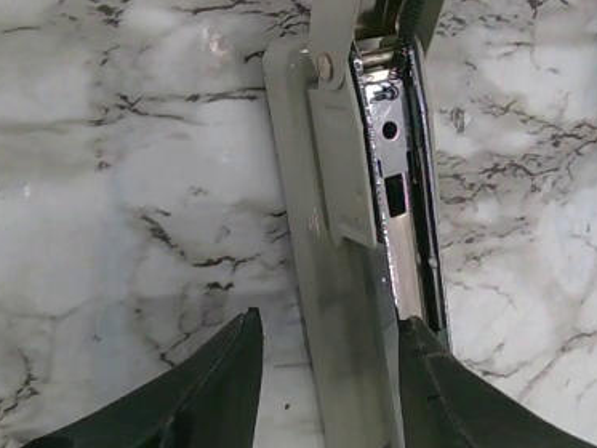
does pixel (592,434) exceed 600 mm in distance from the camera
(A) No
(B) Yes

A

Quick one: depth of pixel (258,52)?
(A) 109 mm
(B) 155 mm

B

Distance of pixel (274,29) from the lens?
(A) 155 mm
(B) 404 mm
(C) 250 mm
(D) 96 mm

A

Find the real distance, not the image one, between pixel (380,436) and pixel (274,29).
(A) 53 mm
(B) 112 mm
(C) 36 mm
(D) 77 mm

B

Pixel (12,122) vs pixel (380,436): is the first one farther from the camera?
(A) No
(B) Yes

A

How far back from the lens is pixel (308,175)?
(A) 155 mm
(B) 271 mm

A

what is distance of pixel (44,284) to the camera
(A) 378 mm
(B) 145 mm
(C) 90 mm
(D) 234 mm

B

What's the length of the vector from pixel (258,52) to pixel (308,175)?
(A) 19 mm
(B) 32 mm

B

